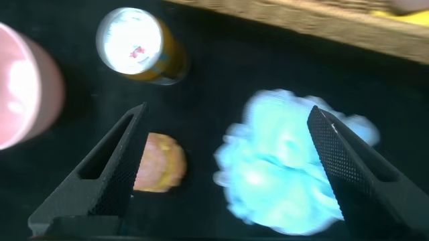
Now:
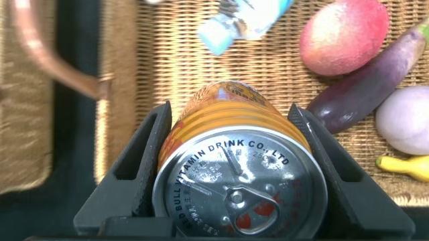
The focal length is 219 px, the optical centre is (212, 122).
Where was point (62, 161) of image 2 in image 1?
out of view
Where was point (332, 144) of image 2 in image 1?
on the gripper
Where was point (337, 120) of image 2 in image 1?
out of view
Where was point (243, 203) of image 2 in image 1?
out of view
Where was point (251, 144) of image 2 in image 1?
out of view
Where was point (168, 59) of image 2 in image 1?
out of view
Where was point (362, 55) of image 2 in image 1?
out of view
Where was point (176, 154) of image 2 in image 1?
moved
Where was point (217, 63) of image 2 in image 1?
out of view
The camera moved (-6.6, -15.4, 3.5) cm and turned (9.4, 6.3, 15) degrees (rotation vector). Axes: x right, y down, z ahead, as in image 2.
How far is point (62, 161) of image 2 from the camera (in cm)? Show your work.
Same point in image 1: out of view, so can't triangulate
Estimated depth ≈ 25.8 cm
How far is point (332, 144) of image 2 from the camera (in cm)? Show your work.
Same point in image 1: it moves with the camera, so can't triangulate
Estimated depth ≈ 9.8 cm
